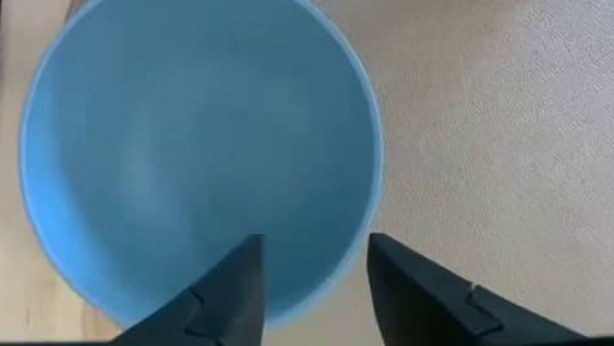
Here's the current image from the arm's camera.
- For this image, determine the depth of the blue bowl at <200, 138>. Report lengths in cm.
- Looks like 20.8 centimetres.
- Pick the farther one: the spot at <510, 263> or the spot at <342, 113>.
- The spot at <510, 263> is further away.
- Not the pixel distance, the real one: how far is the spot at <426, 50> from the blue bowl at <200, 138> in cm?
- Around 12.7 centimetres, point to point.
